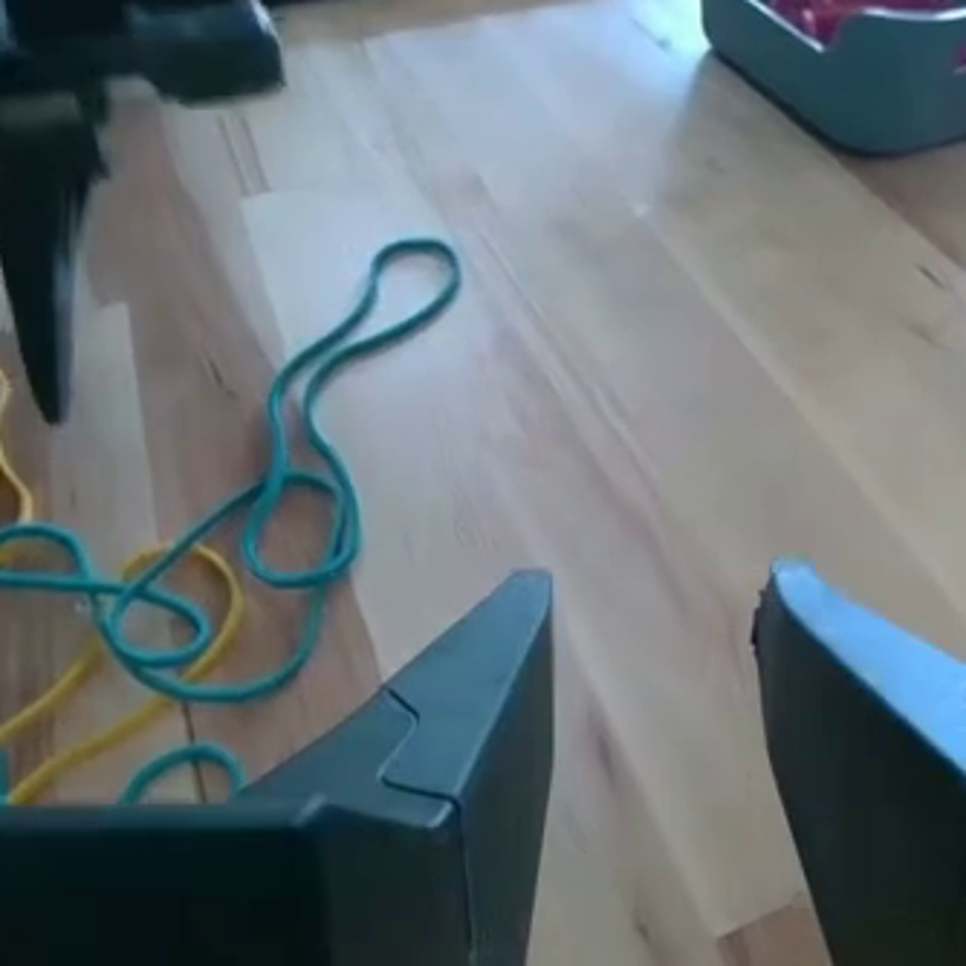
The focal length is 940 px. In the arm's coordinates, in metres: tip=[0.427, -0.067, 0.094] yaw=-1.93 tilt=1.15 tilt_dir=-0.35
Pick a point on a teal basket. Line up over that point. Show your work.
Teal basket: pixel (886, 88)
Where the gripper would land: (641, 911)
Error right in the image ≈ 0.100 m
Error up in the image ≈ 0.271 m
Image right, in the arm's axes = (cos(yaw), sin(yaw)) = (cos(-1.93), sin(-1.93)) = (-0.352, -0.936)
Image up, in the arm's axes = (-sin(yaw), cos(yaw)) = (0.936, -0.352)
Move = error right × image right + error up × image up = 0.100 × (-0.352, -0.936) + 0.271 × (0.936, -0.352) = (0.218, -0.189) m
Target = tip + move = (0.427, -0.067) + (0.218, -0.189) = (0.645, -0.256) m
Length of the move = √(0.218² + (-0.189)²) = 0.289 m
Already lined up (within 0.02 m)? 0.289 ≥ 0.02, so no
